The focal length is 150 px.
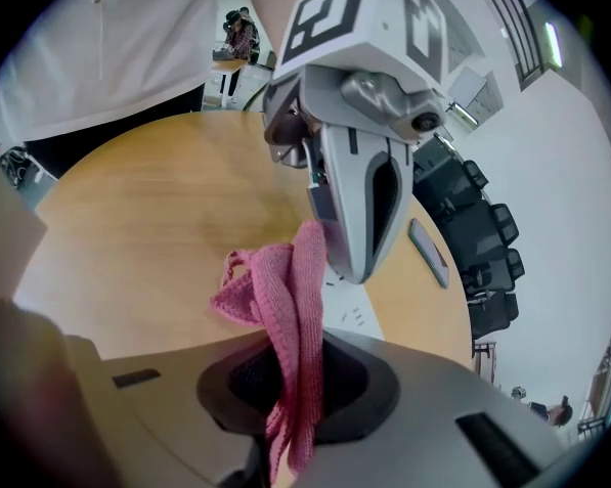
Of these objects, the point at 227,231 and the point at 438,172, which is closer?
the point at 227,231

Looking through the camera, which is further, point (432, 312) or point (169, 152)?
point (432, 312)

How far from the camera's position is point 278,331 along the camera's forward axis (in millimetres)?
75

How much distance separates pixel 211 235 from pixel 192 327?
80 mm

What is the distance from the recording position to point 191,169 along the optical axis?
0.15 meters

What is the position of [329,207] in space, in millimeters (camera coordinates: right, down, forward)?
(15, -24, 100)

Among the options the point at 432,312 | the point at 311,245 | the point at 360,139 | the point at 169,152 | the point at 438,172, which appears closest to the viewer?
the point at 360,139

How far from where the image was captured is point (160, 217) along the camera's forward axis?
4.39 inches

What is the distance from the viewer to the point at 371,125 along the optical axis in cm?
7.2

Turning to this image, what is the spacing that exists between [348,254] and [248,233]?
97mm

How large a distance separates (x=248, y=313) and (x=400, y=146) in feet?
0.56

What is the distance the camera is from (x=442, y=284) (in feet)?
0.98

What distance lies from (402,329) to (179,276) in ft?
0.94

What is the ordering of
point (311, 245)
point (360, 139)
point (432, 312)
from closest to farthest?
point (360, 139)
point (311, 245)
point (432, 312)

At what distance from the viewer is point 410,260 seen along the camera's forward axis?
0.27 m

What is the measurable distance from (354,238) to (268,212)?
0.347ft

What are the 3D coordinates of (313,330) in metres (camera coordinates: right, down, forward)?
(0.005, 0.050, 0.082)

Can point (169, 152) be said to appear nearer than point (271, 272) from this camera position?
No

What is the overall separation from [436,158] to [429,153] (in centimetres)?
10.5

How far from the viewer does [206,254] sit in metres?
0.12

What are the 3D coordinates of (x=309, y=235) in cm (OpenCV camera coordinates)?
(0.3, -0.6, 10.9)

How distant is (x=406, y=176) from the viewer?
0.10m

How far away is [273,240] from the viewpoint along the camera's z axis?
0.507ft
